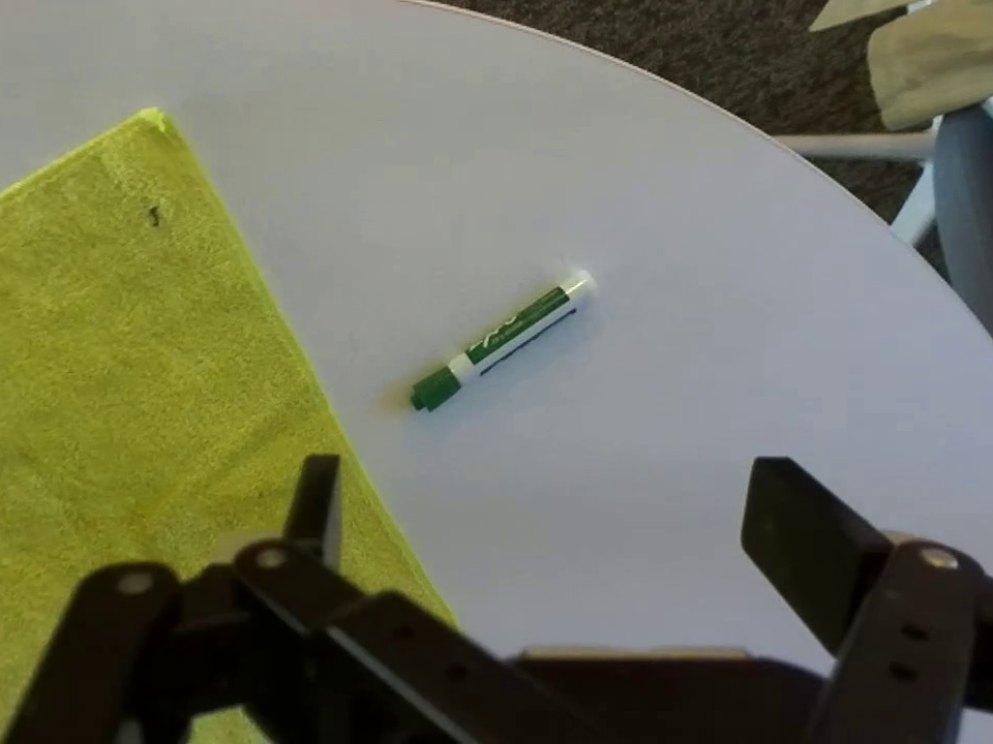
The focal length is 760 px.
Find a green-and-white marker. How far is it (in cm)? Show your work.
Pixel: (553, 306)
Endpoints: (412, 404), (592, 280)
Size in pixels = √((592 − 412)² + (404 − 280)²) = 219 px
True size ≈ 12.3 cm
Distance from the camera = focal length × true size ÷ size in pixels = 760 × 12.3 ÷ 219 = 42.7 cm
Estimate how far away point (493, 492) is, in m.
0.457
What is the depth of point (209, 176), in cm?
38.4
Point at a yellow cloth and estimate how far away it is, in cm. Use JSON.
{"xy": [34, 414], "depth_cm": 40.5}
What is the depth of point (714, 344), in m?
0.448
